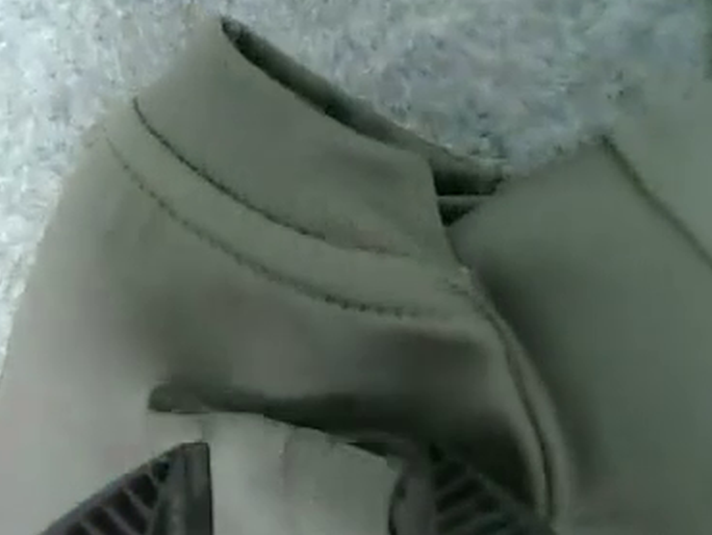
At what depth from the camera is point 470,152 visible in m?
0.163

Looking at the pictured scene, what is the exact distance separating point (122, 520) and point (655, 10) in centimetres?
12.3

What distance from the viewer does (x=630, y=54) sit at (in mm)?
161

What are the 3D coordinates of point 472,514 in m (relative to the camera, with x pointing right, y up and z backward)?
(0.014, -0.031, -0.109)

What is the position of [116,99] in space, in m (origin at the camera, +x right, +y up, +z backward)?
(-0.045, 0.031, -0.160)

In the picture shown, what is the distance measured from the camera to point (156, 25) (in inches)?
6.24

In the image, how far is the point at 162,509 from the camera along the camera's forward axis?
11.2cm

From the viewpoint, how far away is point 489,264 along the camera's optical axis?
0.454ft

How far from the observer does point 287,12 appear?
158mm

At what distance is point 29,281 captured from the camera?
0.145 m

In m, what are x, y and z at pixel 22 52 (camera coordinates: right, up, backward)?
(-0.062, 0.040, -0.159)

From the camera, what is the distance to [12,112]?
160 millimetres

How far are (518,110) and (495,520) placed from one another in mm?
81

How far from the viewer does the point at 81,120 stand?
16.1cm
